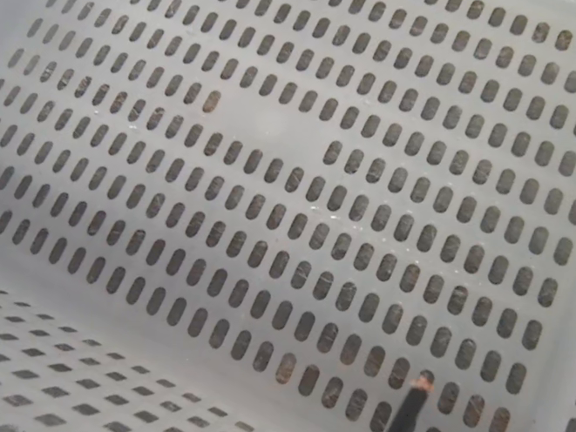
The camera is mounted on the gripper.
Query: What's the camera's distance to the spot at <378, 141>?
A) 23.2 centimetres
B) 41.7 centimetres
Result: A
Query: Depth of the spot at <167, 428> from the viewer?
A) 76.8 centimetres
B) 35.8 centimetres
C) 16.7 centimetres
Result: C
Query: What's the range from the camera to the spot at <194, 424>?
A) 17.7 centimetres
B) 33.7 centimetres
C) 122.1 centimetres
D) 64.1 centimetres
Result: A
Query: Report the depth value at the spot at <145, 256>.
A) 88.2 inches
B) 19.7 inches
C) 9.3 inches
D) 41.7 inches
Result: C
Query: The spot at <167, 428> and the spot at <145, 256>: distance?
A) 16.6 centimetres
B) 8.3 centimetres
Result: B
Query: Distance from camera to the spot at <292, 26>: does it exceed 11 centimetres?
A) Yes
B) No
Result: A
